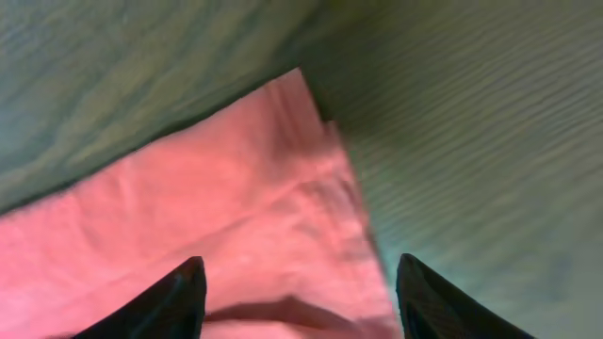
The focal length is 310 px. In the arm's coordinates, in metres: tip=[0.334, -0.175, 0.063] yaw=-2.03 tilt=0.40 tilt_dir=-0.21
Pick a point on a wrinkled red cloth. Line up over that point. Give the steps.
Wrinkled red cloth: at (236, 193)
Where the gripper would land: (313, 225)
Error right in the picture ≈ -0.044 m
Error up in the picture ≈ 0.017 m
Picture right, in the arm's axes = (cos(yaw), sin(yaw)) = (cos(-2.03), sin(-2.03)) = (-0.443, -0.896)
Picture up, in the arm's axes = (-sin(yaw), cos(yaw)) = (0.896, -0.443)
Move = error right * picture right + error up * picture up = -0.044 * (-0.443, -0.896) + 0.017 * (0.896, -0.443) = (0.035, 0.032) m
Goal = tip + move = (0.334, -0.175) + (0.035, 0.032) = (0.369, -0.143) m
Distance to move = sqrt(0.035^2 + 0.032^2) = 0.047 m
Lined up before moving (within 0.02 m)? 0.047 >= 0.02, so no
